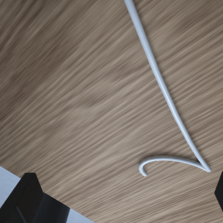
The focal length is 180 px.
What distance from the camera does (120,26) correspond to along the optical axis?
0.17 meters

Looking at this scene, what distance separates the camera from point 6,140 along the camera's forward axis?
251 mm

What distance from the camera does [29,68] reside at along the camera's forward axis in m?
0.20

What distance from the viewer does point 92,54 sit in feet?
0.59

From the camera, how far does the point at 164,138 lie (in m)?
0.23

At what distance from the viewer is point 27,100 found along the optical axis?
8.48 inches

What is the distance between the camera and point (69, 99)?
210 millimetres

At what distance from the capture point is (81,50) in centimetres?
18.0

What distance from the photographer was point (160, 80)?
0.18m
